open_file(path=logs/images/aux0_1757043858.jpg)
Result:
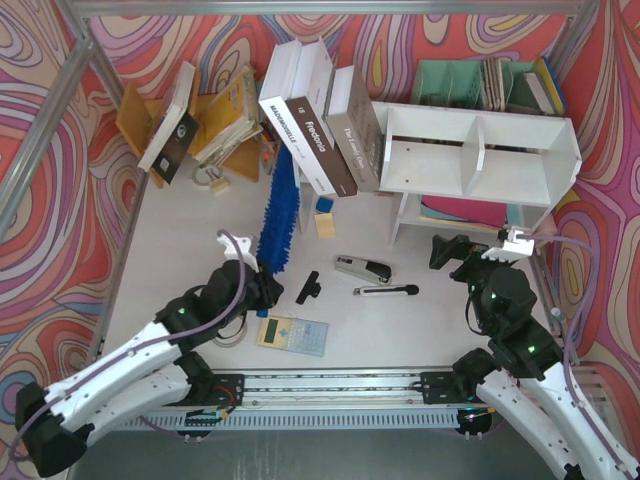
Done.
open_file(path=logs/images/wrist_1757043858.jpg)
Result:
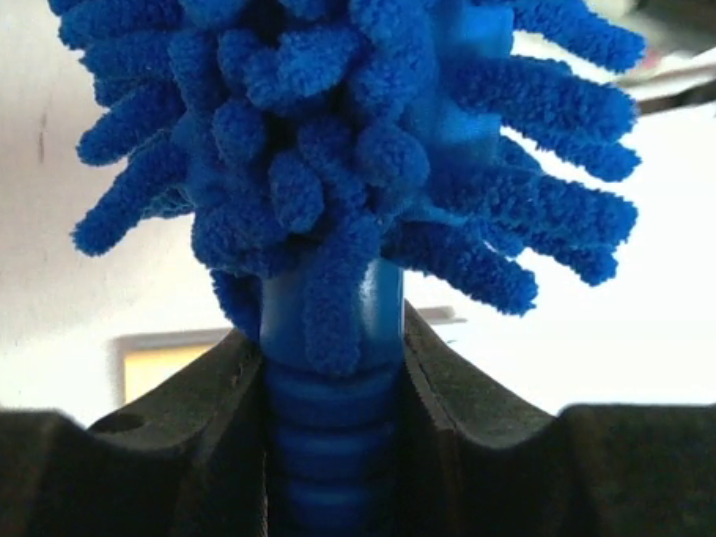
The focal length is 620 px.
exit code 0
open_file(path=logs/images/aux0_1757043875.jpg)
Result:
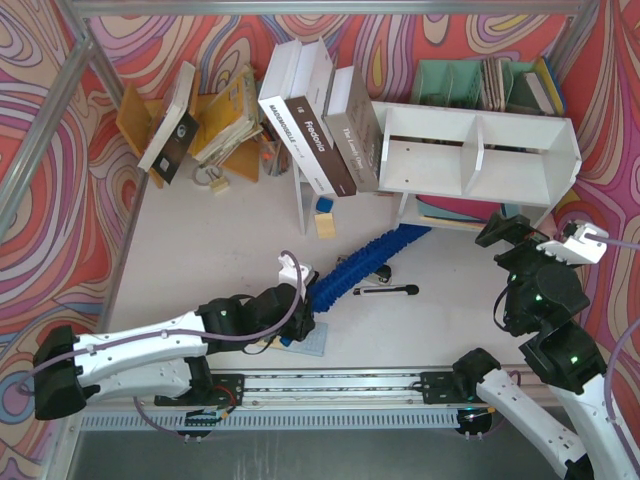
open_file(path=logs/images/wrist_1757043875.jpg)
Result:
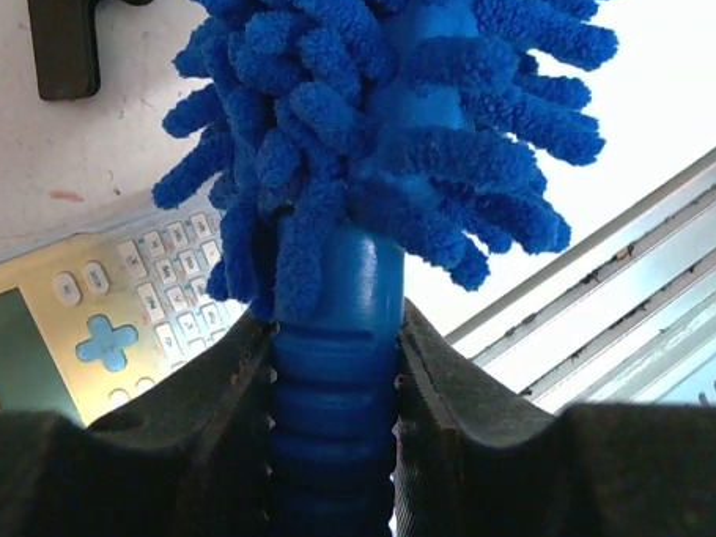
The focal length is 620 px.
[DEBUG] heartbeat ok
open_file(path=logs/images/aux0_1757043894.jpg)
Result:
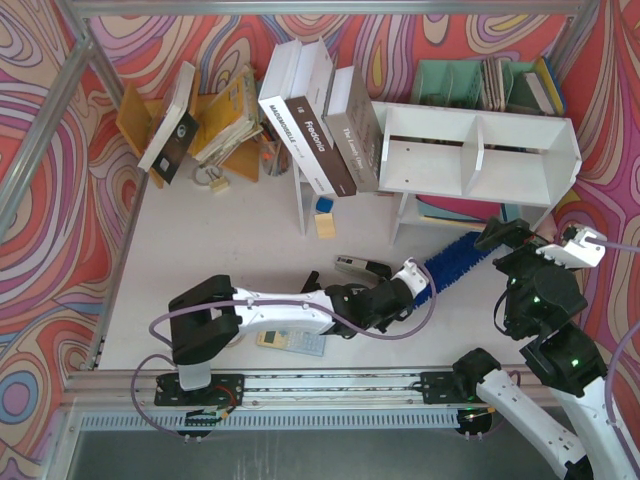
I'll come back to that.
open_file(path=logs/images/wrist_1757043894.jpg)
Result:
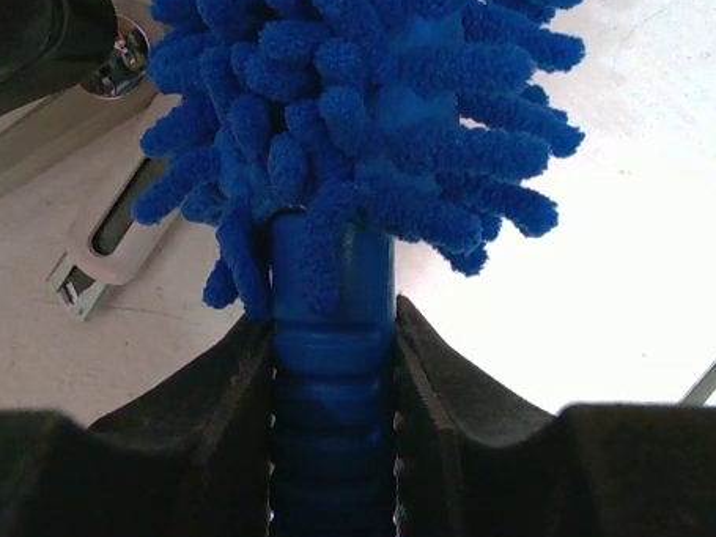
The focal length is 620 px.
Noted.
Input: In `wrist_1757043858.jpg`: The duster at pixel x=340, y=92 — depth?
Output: 8.2 cm.
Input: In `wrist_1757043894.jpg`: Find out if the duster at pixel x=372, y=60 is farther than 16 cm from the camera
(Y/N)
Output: N.
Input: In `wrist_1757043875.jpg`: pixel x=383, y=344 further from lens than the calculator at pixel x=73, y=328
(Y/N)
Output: N.
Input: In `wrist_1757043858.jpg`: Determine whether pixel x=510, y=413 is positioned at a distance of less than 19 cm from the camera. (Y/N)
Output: Y.
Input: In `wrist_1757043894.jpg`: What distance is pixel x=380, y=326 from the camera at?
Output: 11.4 cm.
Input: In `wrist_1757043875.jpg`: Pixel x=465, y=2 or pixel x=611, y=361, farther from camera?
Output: Pixel x=611, y=361.
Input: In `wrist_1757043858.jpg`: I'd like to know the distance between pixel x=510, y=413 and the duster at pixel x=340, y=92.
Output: 4.7 cm.
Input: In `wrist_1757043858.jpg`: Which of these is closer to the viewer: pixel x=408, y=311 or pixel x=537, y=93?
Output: Pixel x=537, y=93.
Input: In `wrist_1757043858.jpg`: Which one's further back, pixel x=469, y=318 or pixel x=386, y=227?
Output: Pixel x=469, y=318.
